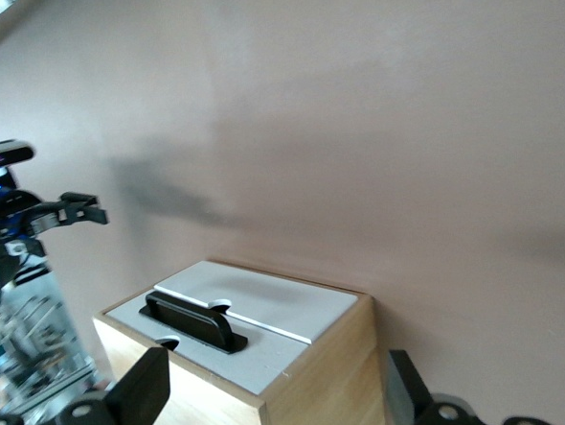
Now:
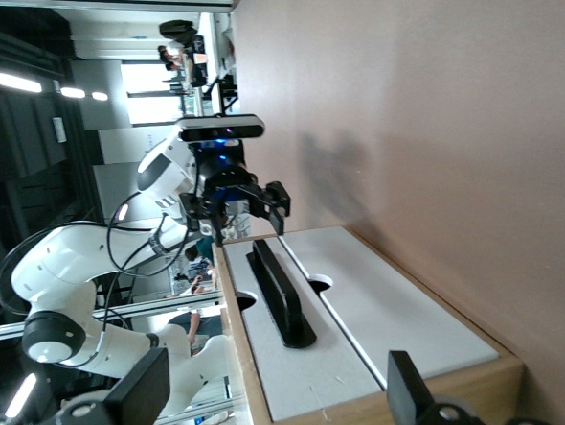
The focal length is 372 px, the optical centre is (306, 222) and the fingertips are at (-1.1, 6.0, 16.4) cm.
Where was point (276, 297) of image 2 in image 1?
[200, 325]
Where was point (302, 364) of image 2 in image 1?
[249, 357]
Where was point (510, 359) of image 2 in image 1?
[363, 297]
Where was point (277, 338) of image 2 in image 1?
[218, 352]
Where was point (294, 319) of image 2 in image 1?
[227, 332]
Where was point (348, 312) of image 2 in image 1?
[256, 314]
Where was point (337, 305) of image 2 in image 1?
[246, 313]
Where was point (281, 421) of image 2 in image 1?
[262, 392]
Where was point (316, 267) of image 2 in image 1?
[209, 296]
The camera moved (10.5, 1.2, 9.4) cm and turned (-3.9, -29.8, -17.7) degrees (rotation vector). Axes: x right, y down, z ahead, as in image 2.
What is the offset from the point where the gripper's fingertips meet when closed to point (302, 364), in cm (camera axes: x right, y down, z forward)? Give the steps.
Same point in image 1: (249, 357)
Lens distortion: small
With the camera's turn undone = (249, 357) rotated by (3.9, 29.8, 17.7) degrees = (409, 339)
Disparity in x = 409 − 302 = 107 px
Pixels from centre = 409 − 306 = 103 px
Depth = (focal length × move right − pixels from centre × move ahead) ÷ disparity = (372 × 10.5 − 103 × 9.4) ÷ 107 = (3906 − 968.2) ÷ 107 = 2937.8 ÷ 107 = 27.5 cm
Right of the camera = (x − centre x) × depth ÷ focal length = (302 − 306) × 27.5 ÷ 372 = -0.3 cm
Down from the camera = (y − centre y) × depth ÷ focal length = (364 − 222) × 27.5 ÷ 372 = 10.5 cm
From the fingertips = (right, down, depth) − fingertips = (-0.3, 10.5, 27.5) − (-1.1, 6.0, 16.4) = (0.8, 4.5, 11.1) cm
If I closed now, would that point be between the fingertips? no
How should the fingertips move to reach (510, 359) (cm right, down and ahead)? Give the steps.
Same point in image 1: (363, 297)
Lens distortion: small
With the camera's turn undone = (363, 297) rotated by (3.9, 29.8, 17.7) degrees = (564, 336)
Disparity in x = 564 − 510 = 54 px
Pixels from centre = 564 − 306 = 258 px
Depth = (focal length × move right − pixels from centre × move ahead) ÷ disparity = (372 × 10.5 − 258 × 9.4) ÷ 54 = (3906 − 2425.2) ÷ 54 = 1480.8 ÷ 54 = 27.4 cm
Right of the camera ≈ 15.3 cm
Down from the camera ≈ 10.2 cm
From the fingertips = (right, down, depth) − fingertips = (15.3, 10.2, 27.4) − (-1.1, 6.0, 16.4) = (16.4, 4.2, 11.0) cm
If I closed now, would that point be between the fingertips? no
